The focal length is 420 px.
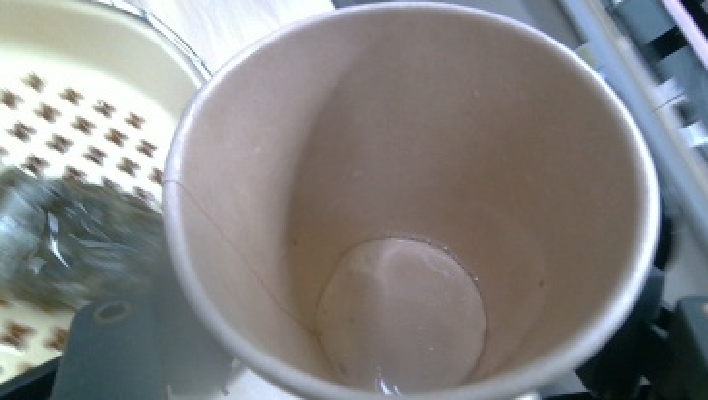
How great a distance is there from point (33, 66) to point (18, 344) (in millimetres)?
95

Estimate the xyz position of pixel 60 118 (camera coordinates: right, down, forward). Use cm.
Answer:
(-10.4, -2.9, 14.6)

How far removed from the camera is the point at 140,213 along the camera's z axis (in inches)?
5.68

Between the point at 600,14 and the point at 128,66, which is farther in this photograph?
the point at 600,14

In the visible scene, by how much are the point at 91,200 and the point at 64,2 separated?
0.224 feet

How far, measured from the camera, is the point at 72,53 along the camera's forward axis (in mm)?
151

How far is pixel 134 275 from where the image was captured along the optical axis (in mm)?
132

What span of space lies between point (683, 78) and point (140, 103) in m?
2.23

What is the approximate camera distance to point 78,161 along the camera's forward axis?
14.4cm

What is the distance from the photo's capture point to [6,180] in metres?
0.12

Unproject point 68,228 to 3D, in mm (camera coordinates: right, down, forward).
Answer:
(-87, 9, 126)

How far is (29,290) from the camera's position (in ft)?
0.39

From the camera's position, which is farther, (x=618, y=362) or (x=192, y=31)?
(x=192, y=31)

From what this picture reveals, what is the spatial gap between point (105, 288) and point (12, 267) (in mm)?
24

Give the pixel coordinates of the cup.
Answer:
(411, 207)

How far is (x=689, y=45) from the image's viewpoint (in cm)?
172.9

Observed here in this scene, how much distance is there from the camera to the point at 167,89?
16.4 cm

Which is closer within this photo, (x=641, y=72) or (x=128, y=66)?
(x=128, y=66)
